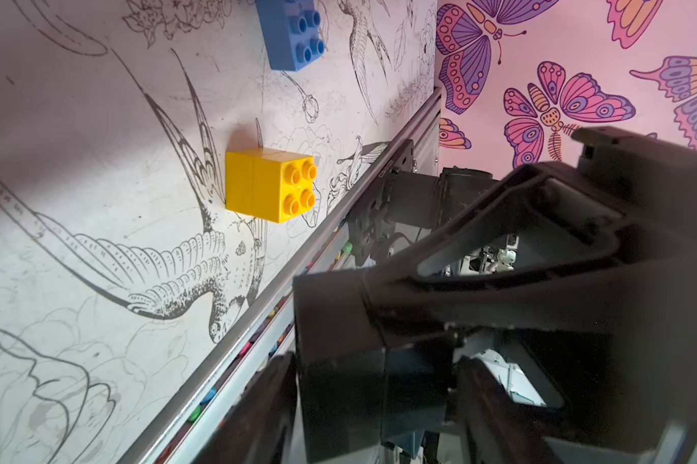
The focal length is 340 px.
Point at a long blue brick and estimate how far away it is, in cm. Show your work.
Location: (285, 3)
Edges: (257, 9), (315, 0)
Size in the image = √((315 - 257)² + (9 - 0)²) = 59 px
Actual size ≈ 3.4 cm
Distance = focal length × actual size / size in the image = 340 × 3.4 / 59 = 19.6 cm
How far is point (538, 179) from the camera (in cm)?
12.1
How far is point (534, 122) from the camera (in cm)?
58.0
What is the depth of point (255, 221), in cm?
22.3
